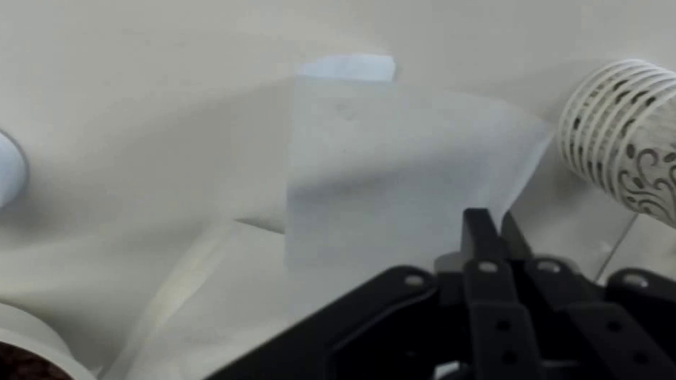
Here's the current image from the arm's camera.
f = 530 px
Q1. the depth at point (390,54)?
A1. Estimated at 11.6 inches.

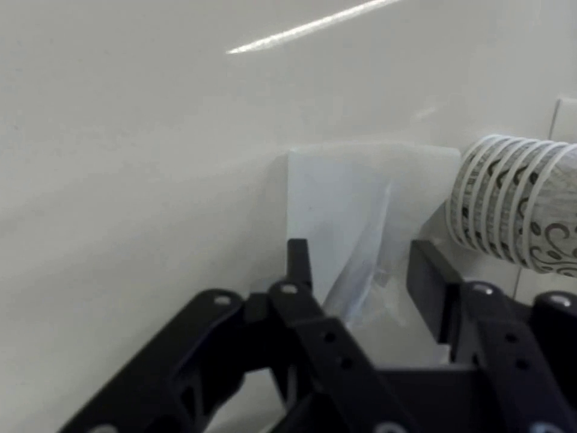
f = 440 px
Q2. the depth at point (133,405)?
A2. Estimated at 3.2 inches.

